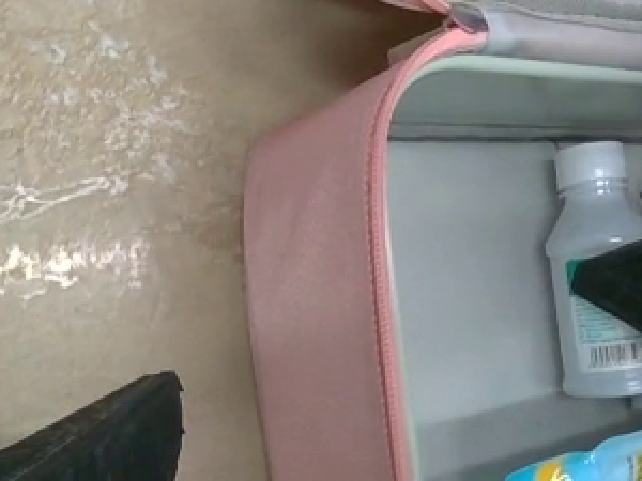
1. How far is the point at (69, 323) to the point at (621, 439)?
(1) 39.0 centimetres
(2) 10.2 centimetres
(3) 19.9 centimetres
3
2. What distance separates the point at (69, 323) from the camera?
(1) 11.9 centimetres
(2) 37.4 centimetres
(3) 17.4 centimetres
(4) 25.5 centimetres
4
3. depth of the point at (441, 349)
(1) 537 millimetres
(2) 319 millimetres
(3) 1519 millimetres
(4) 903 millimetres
2
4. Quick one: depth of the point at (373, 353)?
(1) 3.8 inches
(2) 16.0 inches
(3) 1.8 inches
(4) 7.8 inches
4
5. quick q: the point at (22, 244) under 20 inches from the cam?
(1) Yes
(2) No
1
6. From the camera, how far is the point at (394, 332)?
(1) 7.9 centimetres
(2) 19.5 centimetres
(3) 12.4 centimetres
2
